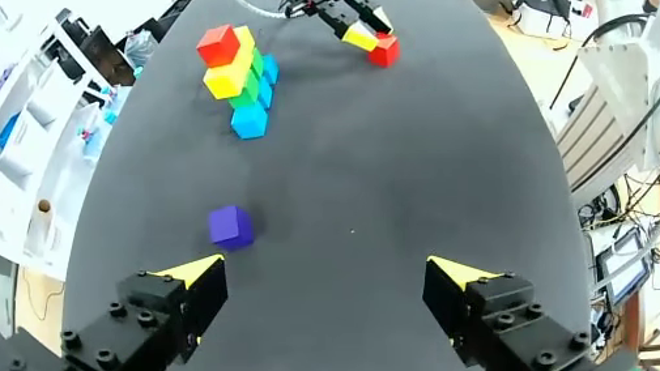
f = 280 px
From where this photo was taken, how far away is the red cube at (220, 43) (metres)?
0.230 metres

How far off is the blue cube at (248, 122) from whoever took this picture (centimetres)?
29.3 centimetres

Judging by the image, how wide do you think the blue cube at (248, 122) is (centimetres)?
4.0 centimetres

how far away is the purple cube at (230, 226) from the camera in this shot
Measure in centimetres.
23.0 centimetres

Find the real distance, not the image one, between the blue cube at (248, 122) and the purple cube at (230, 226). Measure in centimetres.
11.9 centimetres

